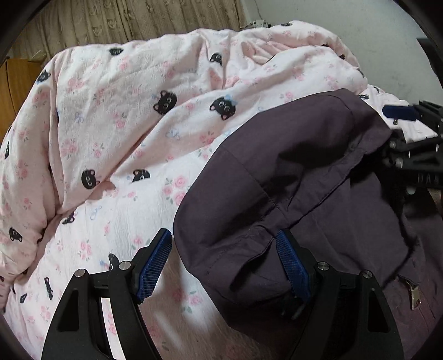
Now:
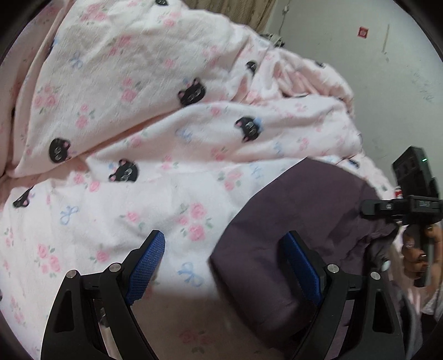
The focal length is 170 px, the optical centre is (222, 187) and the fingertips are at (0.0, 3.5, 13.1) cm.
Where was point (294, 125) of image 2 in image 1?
[269, 86]
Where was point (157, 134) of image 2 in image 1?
[151, 142]
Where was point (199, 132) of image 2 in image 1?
[183, 128]
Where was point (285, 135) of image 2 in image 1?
[264, 98]
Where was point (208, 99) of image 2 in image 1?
[182, 100]
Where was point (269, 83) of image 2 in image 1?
[245, 63]
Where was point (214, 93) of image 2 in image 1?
[185, 94]
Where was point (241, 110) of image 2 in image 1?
[211, 97]
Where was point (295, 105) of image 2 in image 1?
[264, 69]
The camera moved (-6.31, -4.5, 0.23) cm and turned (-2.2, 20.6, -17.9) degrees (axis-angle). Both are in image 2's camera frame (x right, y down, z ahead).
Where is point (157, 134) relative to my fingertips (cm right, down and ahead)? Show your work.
Same point in image 1: (151, 142)
Lens distortion: small
Without the rotation = (151, 142) rotated by (2.2, -20.6, 17.9) degrees = (87, 87)
Disparity in x = 87 - 157 = -70 px
Pixels from centre = 87 - 222 = -135 px
Depth = (focal length * move right - pixels from centre * move ahead) / disparity = (170 * (-6.31) - (-135) * 0.23) / (-70) = (-1072.7 - (-31.05)) / (-70) = -1041.65 / (-70) = 14.9 cm
Right of the camera ~ -6.2 cm
Down from the camera ~ -5.1 cm
Offset = (right, down, depth) - fingertips = (-6.2, -5.1, 14.9) - (0.0, 3.5, 13.1) = (-6.2, -8.6, 1.8) cm
Between the fingers? no
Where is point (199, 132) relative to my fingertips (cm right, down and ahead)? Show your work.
Same point in image 1: (183, 128)
Lens distortion: small
Without the rotation = (183, 128) rotated by (2.2, -20.6, 17.9) degrees = (136, 90)
Disparity in x = 136 - 199 = -63 px
Pixels from centre = 136 - 222 = -86 px
Depth = (focal length * move right - pixels from centre * move ahead) / disparity = (170 * (-6.31) - (-86) * 0.23) / (-63) = (-1072.7 - (-19.78)) / (-63) = -1052.92 / (-63) = 16.7 cm
Right of the camera ~ -2.3 cm
Down from the camera ~ -5.6 cm
Offset = (right, down, depth) - fingertips = (-2.3, -5.6, 16.7) - (0.0, 3.5, 13.1) = (-2.3, -9.1, 3.6) cm
Between the fingers? no
